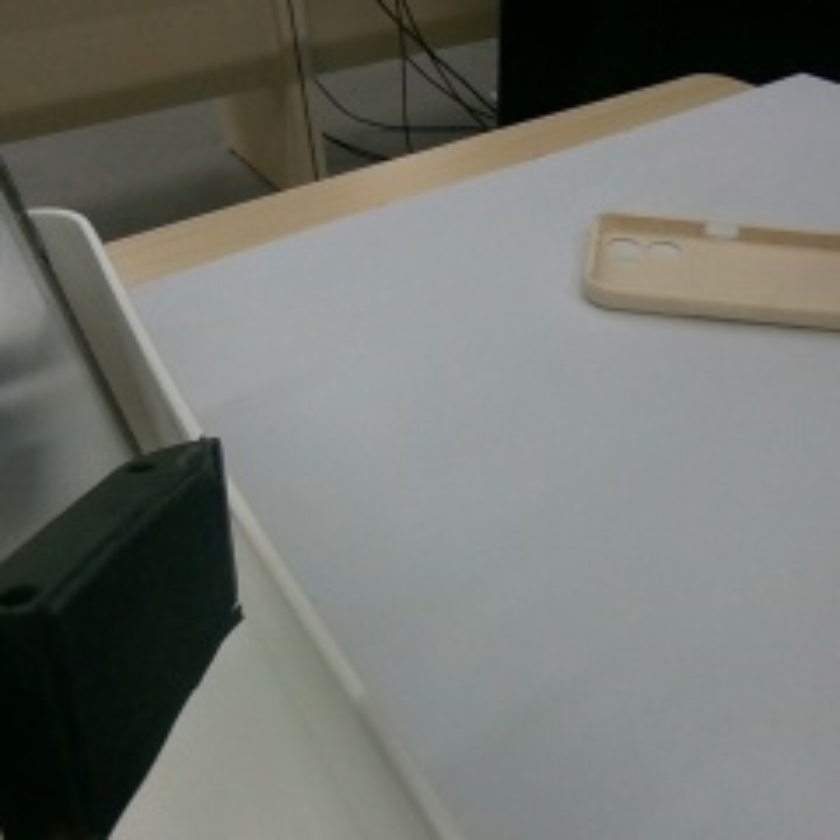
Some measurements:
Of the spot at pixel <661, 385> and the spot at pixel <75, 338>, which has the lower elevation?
The spot at pixel <661, 385>.
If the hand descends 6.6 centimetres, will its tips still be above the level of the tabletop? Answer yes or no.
Yes.
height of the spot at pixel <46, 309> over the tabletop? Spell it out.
Seven centimetres.
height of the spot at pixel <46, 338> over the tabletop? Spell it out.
Seven centimetres.
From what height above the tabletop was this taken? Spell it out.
Twenty-one centimetres.
